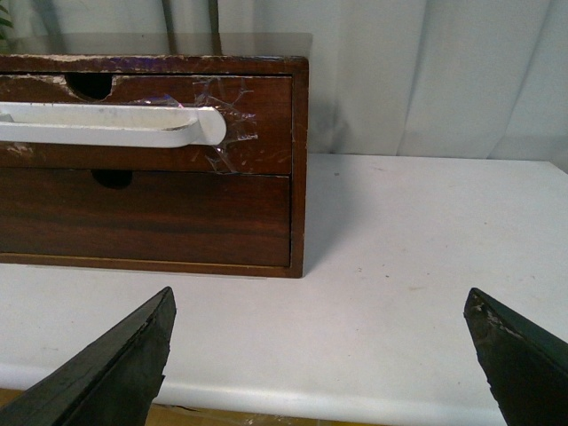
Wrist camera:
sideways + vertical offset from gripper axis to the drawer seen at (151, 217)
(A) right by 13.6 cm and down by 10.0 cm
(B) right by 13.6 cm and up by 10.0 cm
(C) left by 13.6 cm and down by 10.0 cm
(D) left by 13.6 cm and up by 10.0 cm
(C) left by 13.6 cm and down by 10.0 cm
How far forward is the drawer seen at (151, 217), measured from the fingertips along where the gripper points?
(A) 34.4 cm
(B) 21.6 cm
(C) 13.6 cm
(B) 21.6 cm
